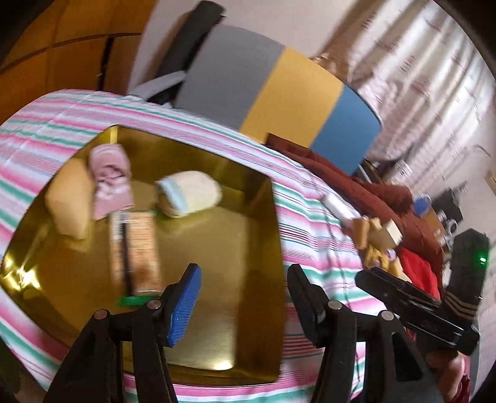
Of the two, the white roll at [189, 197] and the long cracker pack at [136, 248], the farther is the white roll.
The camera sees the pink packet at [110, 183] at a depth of 188 mm.
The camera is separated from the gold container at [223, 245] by 241 mm.
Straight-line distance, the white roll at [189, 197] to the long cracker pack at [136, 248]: 84 mm.
